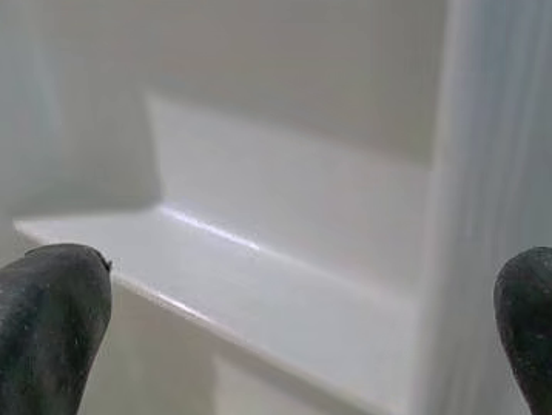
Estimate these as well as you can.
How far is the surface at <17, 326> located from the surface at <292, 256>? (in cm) 29.2 cm or so.
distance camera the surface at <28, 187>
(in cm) Somewhere near 44.3 cm.
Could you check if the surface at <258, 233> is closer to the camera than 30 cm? No
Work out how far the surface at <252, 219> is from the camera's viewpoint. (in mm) It's 367 mm away.
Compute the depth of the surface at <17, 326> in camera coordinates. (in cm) 6.8 cm, roughly.
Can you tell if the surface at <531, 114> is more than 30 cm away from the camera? No
